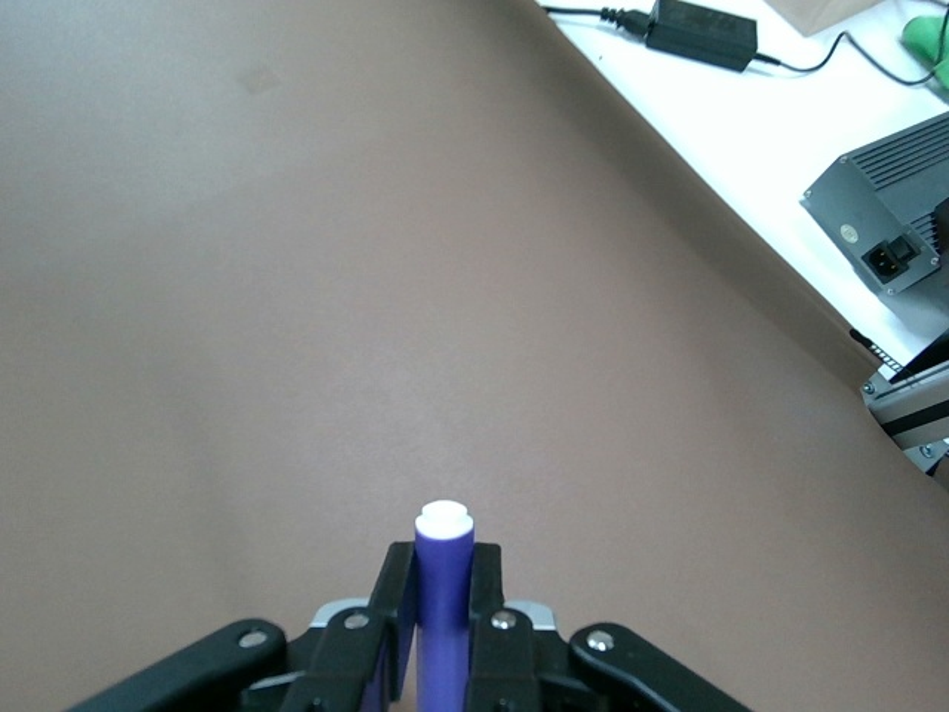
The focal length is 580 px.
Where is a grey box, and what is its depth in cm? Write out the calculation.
Location: (890, 223)
Opposite edges: (869, 145), (925, 279)
Size in the image = sqrt((925 - 869)**2 + (279 - 145)**2) = 145 px
Actual size ~ 11.9 cm
Depth = focal length * actual size / size in the image = 580 * 11.9 / 145 = 47.6 cm
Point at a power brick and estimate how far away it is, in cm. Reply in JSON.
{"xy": [711, 31], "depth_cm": 55.4}
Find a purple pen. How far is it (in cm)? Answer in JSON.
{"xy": [441, 571], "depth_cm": 14.7}
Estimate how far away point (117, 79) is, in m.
0.46
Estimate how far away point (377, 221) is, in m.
0.43
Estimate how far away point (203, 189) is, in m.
0.42
